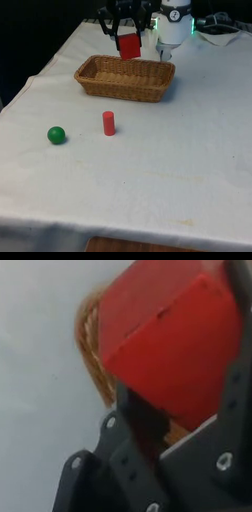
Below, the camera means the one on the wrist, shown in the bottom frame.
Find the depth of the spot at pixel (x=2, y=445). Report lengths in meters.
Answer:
about 0.568 meters
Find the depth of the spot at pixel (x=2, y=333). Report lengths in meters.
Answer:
about 0.503 meters
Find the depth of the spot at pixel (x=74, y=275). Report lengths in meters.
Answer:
about 0.468 meters
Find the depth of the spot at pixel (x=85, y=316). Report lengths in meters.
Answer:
about 0.405 meters
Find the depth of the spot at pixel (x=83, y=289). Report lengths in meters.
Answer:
about 0.473 meters
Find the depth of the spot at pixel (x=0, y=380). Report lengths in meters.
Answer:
about 0.529 meters
